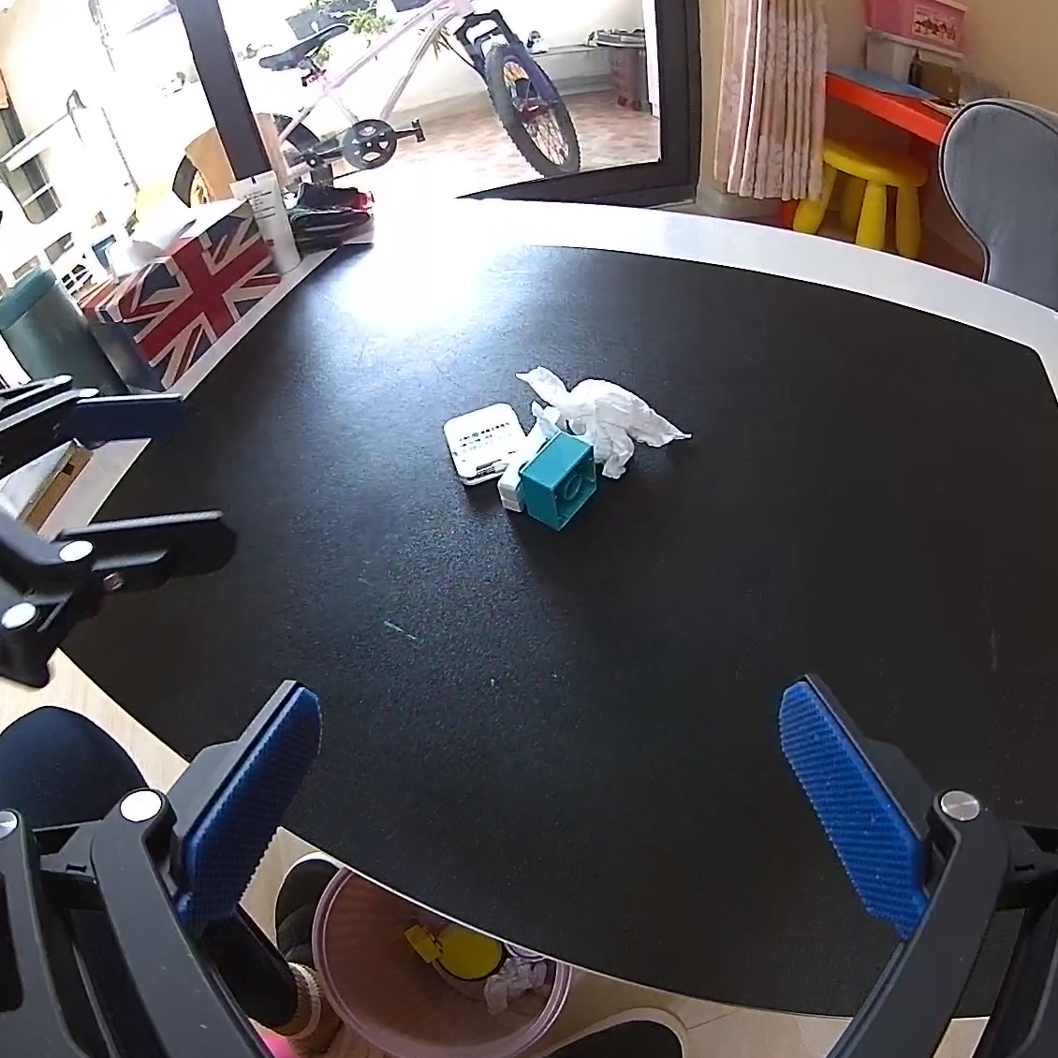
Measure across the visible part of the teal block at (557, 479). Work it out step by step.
Actual size ≈ 4.3 cm
Endpoints: (527, 513), (589, 445)
Size in the image = √((589 − 527)² + (513 − 445)²) = 92 px
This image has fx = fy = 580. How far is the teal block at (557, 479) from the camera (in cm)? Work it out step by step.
Depth = focal length × actual size ÷ size in the image = 580 × 4.3 ÷ 92 = 27.1 cm
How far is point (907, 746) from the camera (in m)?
0.19
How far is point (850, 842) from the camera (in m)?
0.08
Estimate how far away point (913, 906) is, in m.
0.06
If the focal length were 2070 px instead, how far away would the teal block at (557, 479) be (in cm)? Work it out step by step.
Depth = focal length × actual size ÷ size in the image = 2070 × 4.3 ÷ 92 = 96.8 cm
